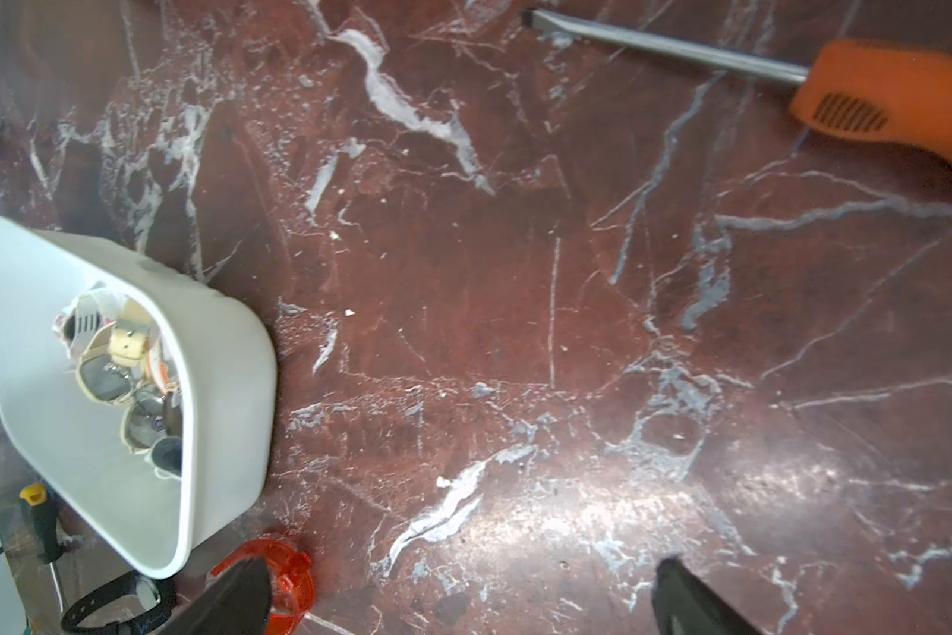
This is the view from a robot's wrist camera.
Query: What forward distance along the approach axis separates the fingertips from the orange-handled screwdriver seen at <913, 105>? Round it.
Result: 6 cm.
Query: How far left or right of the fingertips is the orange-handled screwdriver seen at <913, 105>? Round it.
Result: Looks like 12 cm to the right.
